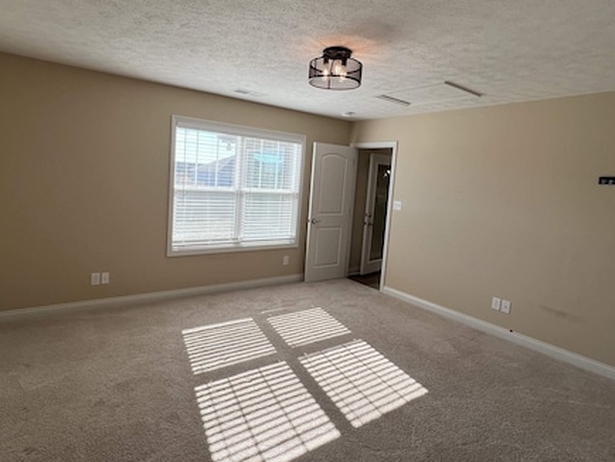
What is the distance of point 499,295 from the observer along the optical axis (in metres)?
4.01

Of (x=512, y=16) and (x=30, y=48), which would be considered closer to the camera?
(x=512, y=16)

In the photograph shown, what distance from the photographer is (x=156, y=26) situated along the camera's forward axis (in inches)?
87.3

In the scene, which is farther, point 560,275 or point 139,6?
point 560,275

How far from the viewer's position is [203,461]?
6.41ft

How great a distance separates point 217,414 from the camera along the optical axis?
2333mm

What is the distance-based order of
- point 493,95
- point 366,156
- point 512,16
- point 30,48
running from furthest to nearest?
point 366,156, point 493,95, point 30,48, point 512,16

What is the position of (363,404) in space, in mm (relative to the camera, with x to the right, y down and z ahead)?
(371, 1187, 2594)

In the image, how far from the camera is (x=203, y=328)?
3560 mm

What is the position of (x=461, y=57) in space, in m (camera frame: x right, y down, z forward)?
(1.06, -1.22, 2.56)

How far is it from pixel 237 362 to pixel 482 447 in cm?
176

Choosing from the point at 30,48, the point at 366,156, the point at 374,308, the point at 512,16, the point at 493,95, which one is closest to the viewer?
the point at 512,16

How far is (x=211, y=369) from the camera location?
285 centimetres

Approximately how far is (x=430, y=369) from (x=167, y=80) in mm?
3670

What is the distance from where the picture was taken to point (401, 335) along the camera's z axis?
383 cm

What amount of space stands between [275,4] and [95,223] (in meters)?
2.89

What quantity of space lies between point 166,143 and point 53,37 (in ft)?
4.94

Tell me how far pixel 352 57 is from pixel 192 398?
263 cm

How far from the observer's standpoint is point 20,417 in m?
2.11

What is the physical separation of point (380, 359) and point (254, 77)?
2785 mm

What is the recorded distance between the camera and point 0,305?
322cm

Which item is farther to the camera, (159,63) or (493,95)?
(493,95)

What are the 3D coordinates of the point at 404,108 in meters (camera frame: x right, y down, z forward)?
(1.15, -1.48, 4.38)
